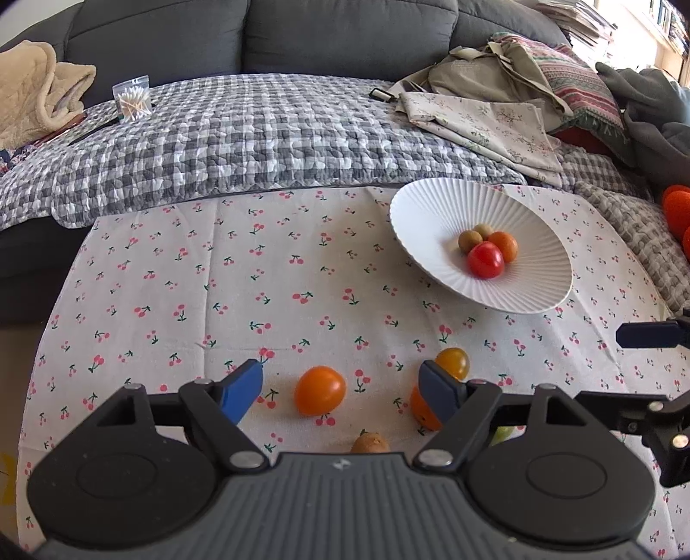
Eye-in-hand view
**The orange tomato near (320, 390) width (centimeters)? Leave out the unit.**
3.6

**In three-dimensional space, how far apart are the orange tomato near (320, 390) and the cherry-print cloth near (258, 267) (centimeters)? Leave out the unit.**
14.9

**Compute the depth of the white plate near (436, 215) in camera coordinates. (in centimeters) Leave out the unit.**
35.7

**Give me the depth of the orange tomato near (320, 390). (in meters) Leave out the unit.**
0.208

